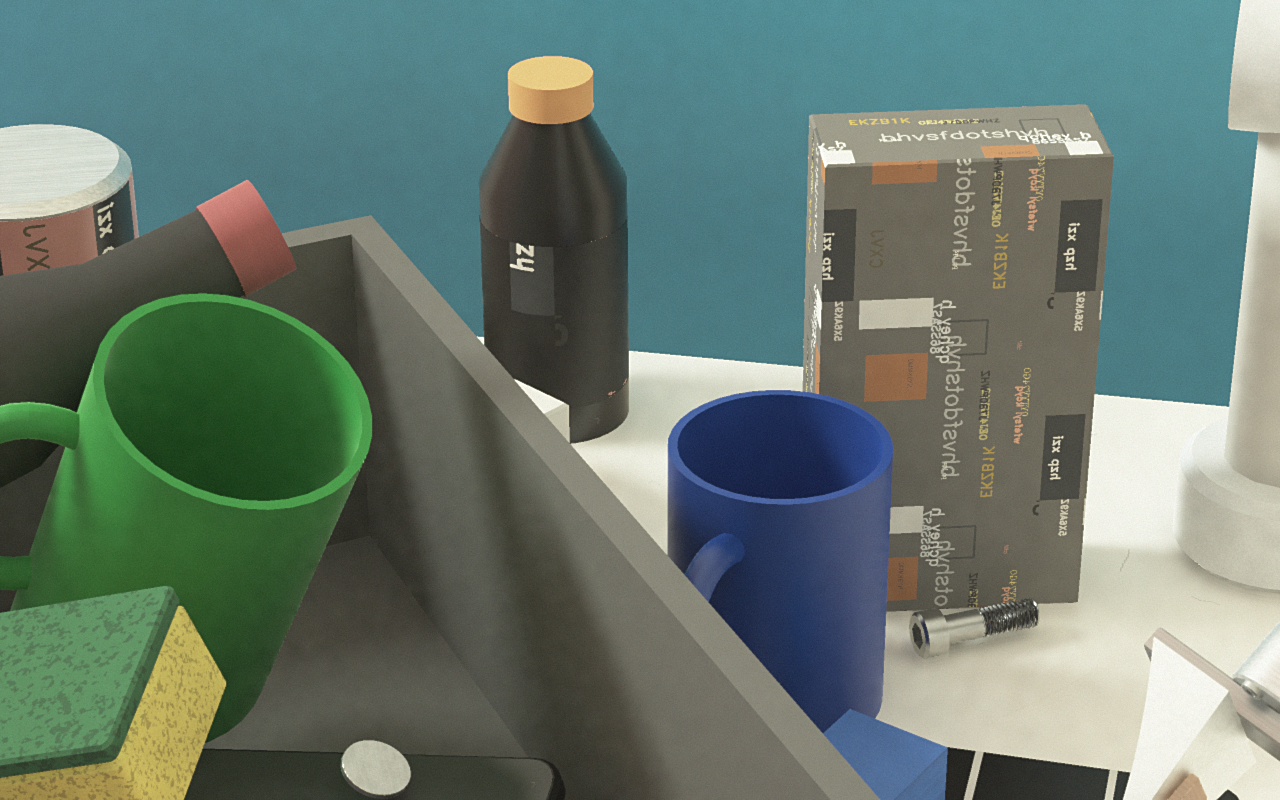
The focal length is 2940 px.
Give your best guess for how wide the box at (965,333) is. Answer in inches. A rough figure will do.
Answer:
4 in
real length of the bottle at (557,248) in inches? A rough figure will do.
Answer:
5 in
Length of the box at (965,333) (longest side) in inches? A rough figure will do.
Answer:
7 in
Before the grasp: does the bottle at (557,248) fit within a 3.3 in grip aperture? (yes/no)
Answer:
yes
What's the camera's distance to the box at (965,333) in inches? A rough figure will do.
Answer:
37 in
